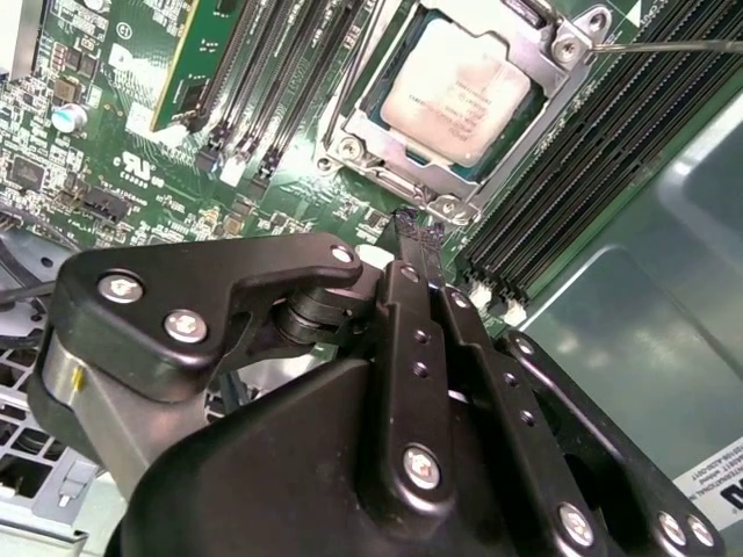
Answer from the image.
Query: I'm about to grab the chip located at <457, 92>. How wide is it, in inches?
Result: 1.7 inches
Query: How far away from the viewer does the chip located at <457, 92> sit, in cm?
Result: 16.2 centimetres
